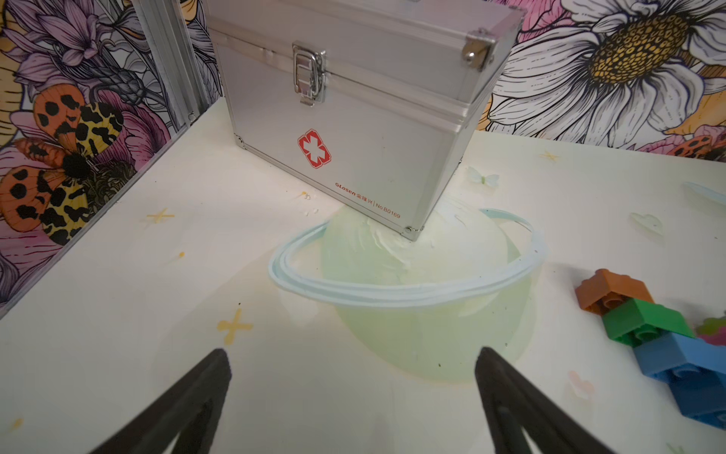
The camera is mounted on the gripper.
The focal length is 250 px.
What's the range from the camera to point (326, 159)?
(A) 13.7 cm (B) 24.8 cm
(B)
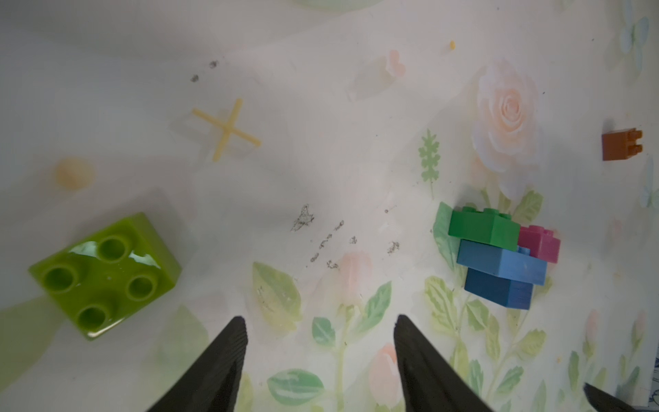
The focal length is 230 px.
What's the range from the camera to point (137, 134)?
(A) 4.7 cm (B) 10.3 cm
(B)
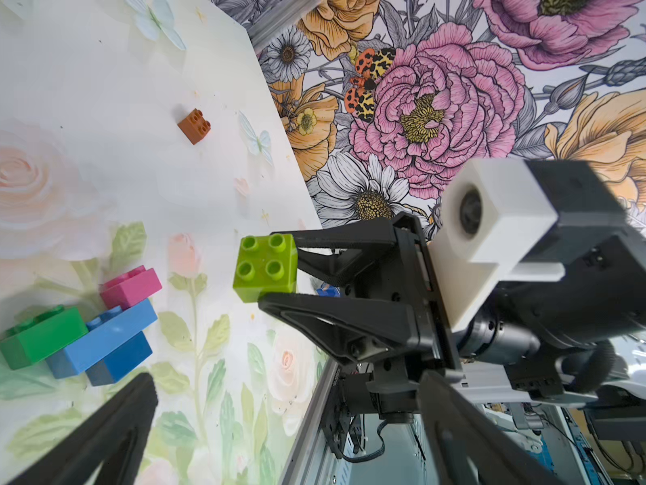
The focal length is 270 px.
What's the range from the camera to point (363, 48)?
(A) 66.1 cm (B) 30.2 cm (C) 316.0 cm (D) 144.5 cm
(A)
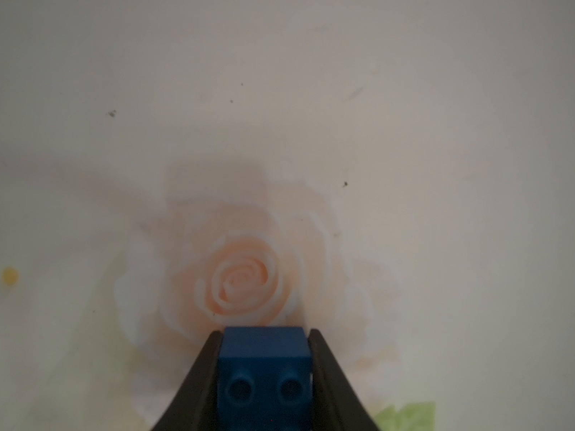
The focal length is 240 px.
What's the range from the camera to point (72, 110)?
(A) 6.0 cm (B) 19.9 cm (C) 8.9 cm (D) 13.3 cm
(C)
